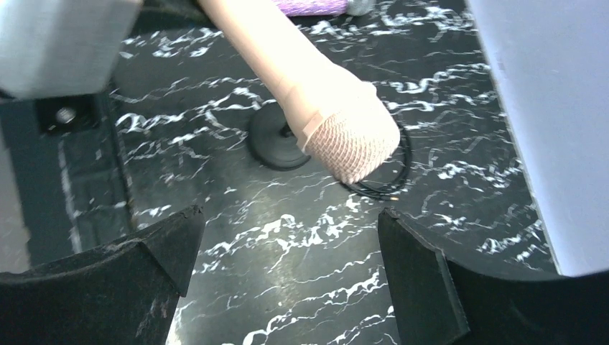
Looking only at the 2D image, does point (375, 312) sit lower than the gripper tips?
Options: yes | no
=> yes
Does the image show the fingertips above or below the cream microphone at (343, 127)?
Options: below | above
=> below
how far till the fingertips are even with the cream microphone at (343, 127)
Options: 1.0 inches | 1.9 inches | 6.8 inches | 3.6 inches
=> 1.9 inches
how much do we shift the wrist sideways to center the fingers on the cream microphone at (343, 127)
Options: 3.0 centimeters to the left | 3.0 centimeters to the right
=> 3.0 centimeters to the right
